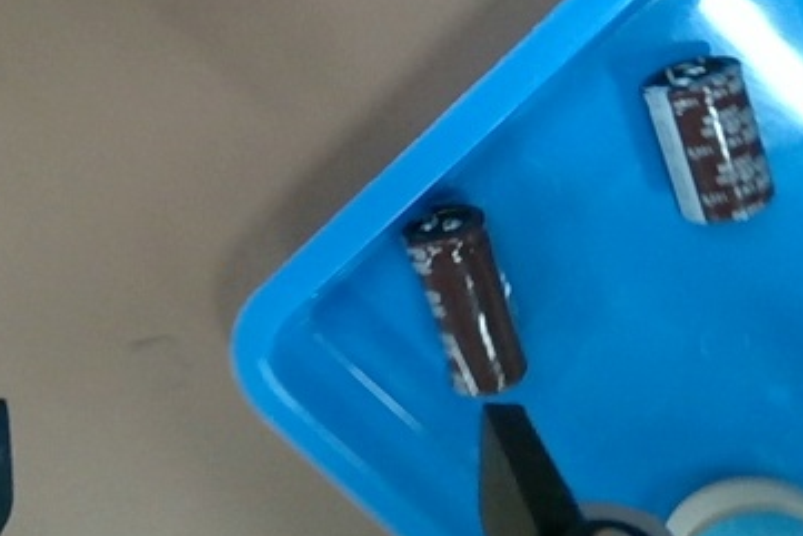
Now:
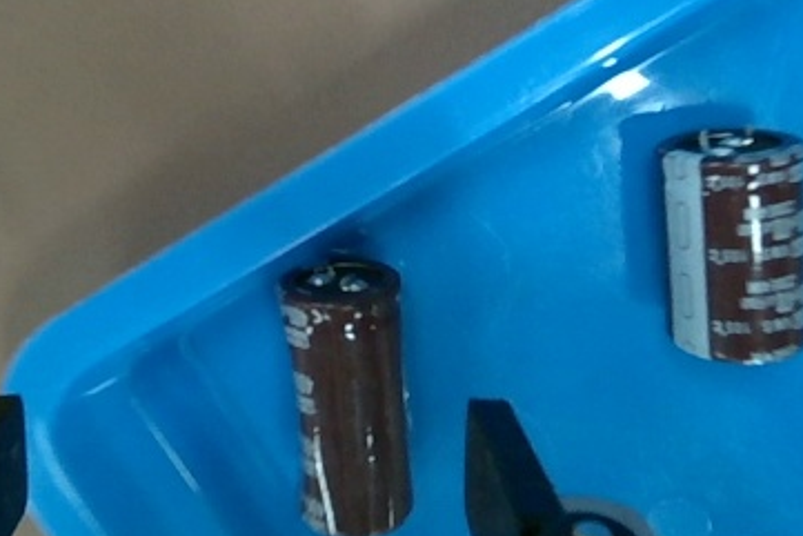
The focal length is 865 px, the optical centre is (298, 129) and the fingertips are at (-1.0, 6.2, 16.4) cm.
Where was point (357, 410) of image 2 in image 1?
[474, 308]
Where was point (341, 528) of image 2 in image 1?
[481, 388]
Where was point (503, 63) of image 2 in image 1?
[522, 53]
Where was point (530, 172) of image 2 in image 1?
[559, 119]
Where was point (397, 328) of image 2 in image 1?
[488, 247]
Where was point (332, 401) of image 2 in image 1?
[455, 305]
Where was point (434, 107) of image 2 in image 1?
[482, 94]
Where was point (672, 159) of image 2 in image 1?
[649, 93]
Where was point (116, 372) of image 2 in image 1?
[303, 318]
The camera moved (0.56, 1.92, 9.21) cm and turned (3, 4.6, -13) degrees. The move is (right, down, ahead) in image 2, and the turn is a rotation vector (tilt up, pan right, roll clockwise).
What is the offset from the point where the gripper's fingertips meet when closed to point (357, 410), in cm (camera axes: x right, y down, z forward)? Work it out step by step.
Same point in image 1: (474, 308)
Lens distortion: small, but the point shifts too little to triangulate reliably
Depth: about 19.8 cm
Right of the camera = (x - centre x) * depth / focal length = (357 - 298) * 19.8 / 865 = 1.4 cm
Down from the camera = (y - centre y) * depth / focal length = (410 - 129) * 19.8 / 865 = 6.4 cm
Offset = (right, down, depth) - fingertips = (1.4, 6.4, 19.8) - (-1.0, 6.2, 16.4) = (2.4, 0.2, 3.4) cm
Between the fingers? no
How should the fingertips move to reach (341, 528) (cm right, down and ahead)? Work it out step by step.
Same point in image 1: (481, 388)
Lens distortion: small
With the camera's turn undone = (481, 388) rotated by (-3, -4.6, 13) degrees = (345, 462)
Disparity in y = 462 - 528 = -66 px
Pixels from centre = 462 - 129 = 333 px
Depth = (focal length * move down - pixels from centre * move ahead) / disparity = (865 * 1.92 - 333 * 9.21) / (-66) = (1660.8 - 3066.93) / (-66) = -1406.13 / (-66) = 21.3 cm
Right of the camera = (x - centre x) * depth / focal length = (341 - 298) * 21.3 / 865 = 1.1 cm
Down from the camera = (y - centre y) * depth / focal length = (528 - 129) * 21.3 / 865 = 9.8 cm
Offset = (right, down, depth) - fingertips = (1.1, 9.8, 21.3) - (-1.0, 6.2, 16.4) = (2.1, 3.6, 4.9) cm
Between the fingers? no
